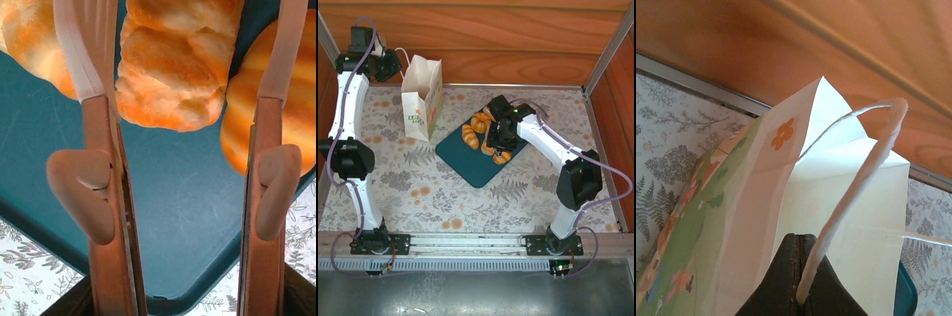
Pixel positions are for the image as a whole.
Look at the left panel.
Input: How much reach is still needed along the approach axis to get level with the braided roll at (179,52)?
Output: Looks like 0.086 m.
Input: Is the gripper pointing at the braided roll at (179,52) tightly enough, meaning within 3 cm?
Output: Nope
